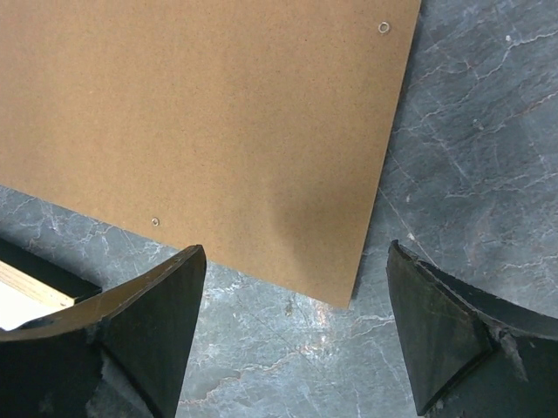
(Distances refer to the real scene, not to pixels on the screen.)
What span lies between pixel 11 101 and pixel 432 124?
26.3 centimetres

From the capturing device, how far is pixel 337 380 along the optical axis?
0.185 m

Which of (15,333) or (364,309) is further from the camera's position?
(364,309)

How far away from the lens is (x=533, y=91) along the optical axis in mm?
136

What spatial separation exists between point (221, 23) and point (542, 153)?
15.3 cm

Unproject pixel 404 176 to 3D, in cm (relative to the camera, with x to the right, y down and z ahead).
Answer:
(5.4, -1.4, 15.9)

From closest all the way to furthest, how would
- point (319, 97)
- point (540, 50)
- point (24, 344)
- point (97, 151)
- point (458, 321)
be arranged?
point (24, 344) < point (458, 321) < point (540, 50) < point (319, 97) < point (97, 151)

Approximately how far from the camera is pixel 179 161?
0.205 m

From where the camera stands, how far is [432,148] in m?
0.154

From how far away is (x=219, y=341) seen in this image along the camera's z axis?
8.40 inches

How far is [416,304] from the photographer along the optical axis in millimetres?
109

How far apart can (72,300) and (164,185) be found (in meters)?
0.092

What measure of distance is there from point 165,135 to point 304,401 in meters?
0.159

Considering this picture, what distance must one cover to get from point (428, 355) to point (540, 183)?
0.087 metres

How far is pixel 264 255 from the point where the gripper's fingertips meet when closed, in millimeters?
43

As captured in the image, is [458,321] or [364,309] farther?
[364,309]

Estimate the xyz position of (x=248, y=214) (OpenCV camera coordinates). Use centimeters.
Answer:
(-1.5, 0.3, 19.1)

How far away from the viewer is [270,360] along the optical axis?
0.201m

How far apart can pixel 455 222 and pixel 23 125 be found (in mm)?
267

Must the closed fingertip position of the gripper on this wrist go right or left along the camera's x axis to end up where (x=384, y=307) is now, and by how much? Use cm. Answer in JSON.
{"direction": "right", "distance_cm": 4.2}

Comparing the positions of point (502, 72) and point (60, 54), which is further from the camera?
point (60, 54)

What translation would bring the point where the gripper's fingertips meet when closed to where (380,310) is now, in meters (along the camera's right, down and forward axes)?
(0.041, 0.030, 0.022)

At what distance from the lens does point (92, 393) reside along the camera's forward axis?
0.071 metres

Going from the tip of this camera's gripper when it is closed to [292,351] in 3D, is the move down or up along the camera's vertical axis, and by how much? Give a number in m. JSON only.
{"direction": "down", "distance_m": 0.056}

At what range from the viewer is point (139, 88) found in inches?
8.28

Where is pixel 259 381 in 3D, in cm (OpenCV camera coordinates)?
(-1.0, 9.4, 20.5)

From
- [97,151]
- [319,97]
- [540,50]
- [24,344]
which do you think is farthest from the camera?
[97,151]
